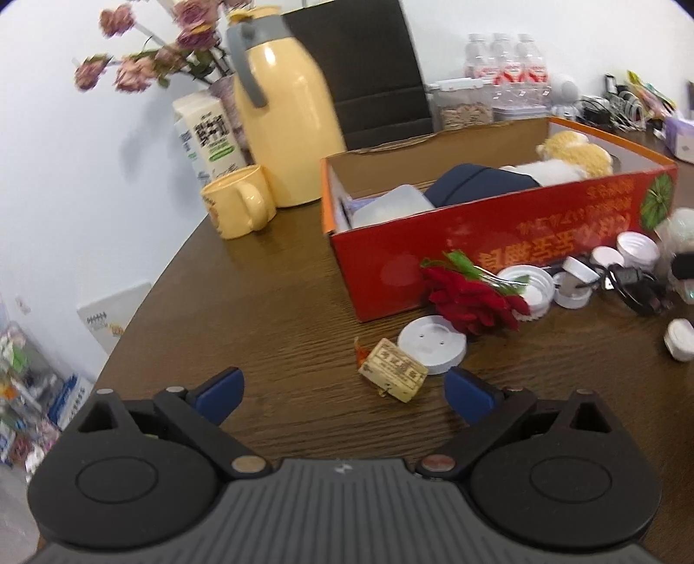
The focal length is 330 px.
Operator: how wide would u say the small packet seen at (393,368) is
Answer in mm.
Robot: The small packet seen at (393,368): about 24 mm.
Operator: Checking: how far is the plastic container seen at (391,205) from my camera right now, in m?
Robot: Approximately 0.240 m.
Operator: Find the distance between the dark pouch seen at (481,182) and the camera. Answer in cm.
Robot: Roughly 24.8 cm from the viewpoint.
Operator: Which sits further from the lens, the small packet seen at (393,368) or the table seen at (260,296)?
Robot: My answer is the table.
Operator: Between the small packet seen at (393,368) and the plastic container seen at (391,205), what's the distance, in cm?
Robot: Around 13.1 cm, point to point.
